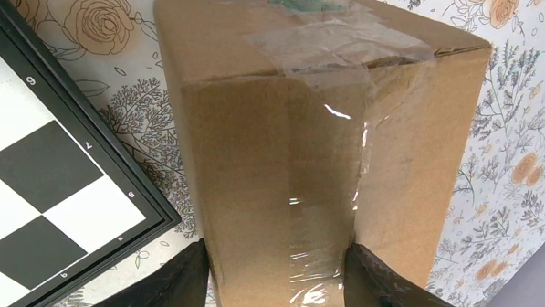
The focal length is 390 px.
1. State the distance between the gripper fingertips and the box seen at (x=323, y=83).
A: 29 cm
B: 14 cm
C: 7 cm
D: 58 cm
C
